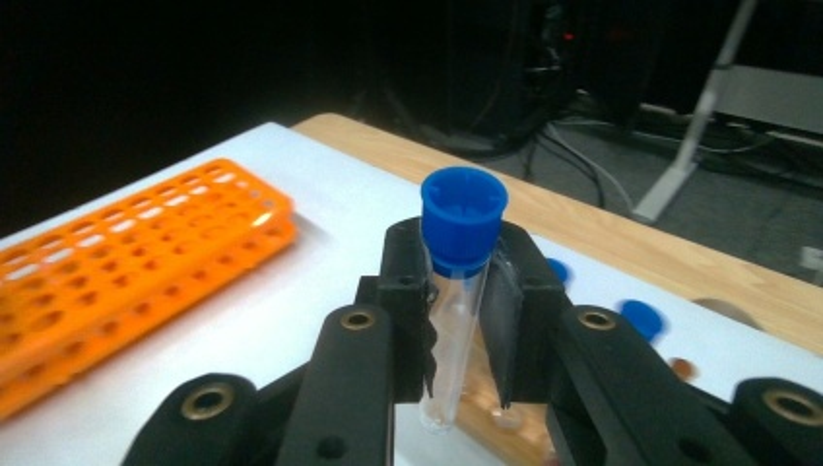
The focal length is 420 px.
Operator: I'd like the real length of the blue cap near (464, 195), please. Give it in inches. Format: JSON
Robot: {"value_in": 0.7}
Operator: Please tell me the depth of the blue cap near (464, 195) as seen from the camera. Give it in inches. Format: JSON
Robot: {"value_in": 2.8}
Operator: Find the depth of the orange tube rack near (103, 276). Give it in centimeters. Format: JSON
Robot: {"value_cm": 29.0}
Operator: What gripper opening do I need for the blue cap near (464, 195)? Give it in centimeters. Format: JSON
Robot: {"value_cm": 1.2}
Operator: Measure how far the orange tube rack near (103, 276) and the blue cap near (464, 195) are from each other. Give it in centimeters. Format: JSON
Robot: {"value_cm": 31.4}
